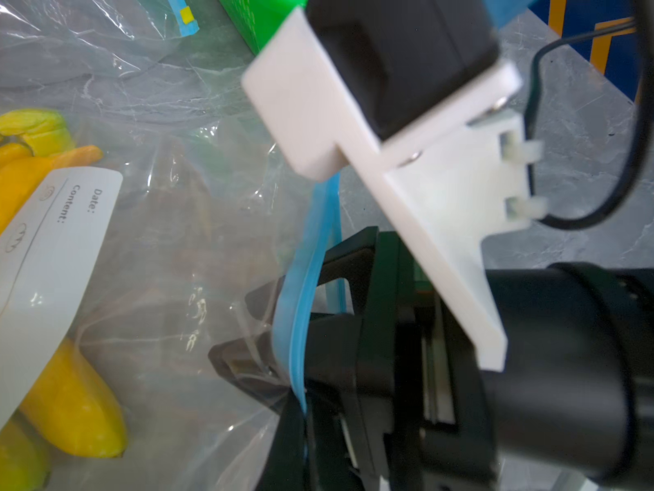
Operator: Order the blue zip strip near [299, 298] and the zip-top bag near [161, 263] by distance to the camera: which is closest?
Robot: the blue zip strip
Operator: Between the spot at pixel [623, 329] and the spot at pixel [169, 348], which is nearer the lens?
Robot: the spot at pixel [623, 329]
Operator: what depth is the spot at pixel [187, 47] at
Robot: 0.249 meters
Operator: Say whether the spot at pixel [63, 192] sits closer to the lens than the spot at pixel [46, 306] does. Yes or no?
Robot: no
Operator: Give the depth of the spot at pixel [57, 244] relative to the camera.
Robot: 0.135 meters
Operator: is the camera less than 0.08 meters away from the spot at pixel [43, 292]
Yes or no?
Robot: no
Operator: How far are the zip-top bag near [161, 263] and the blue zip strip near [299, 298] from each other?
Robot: 0.148 meters
